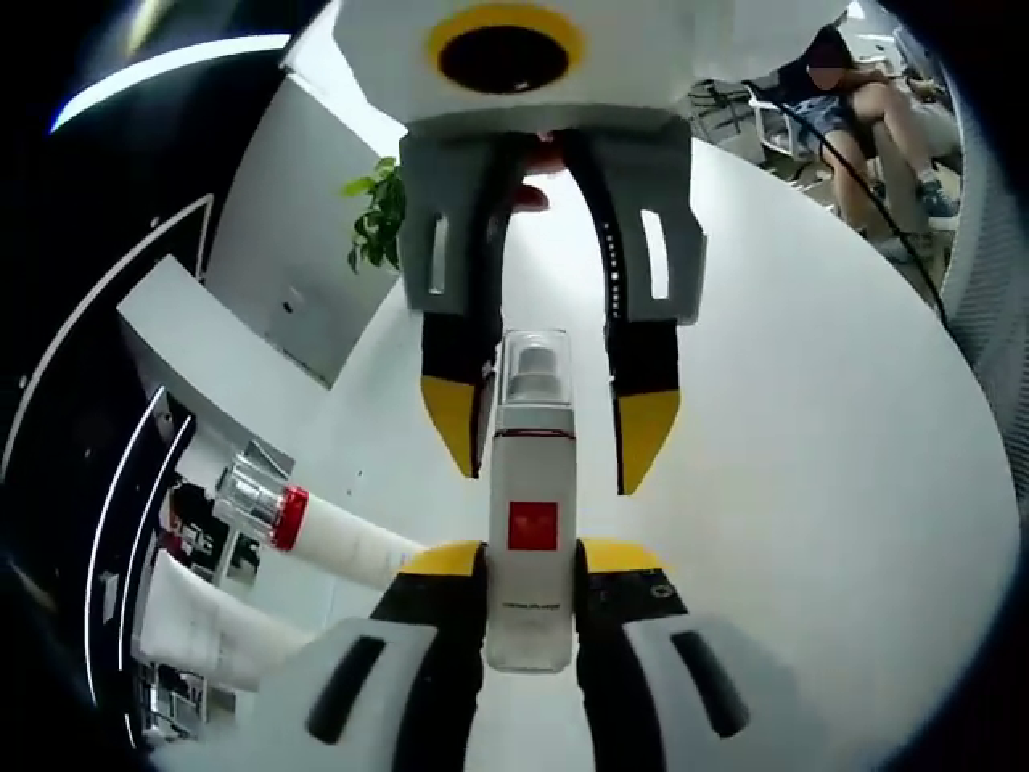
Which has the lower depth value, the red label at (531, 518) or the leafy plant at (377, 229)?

That would be the red label.

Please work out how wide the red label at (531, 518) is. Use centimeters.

It's about 1.5 centimeters across.

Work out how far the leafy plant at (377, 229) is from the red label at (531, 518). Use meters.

The distance is about 0.841 meters.

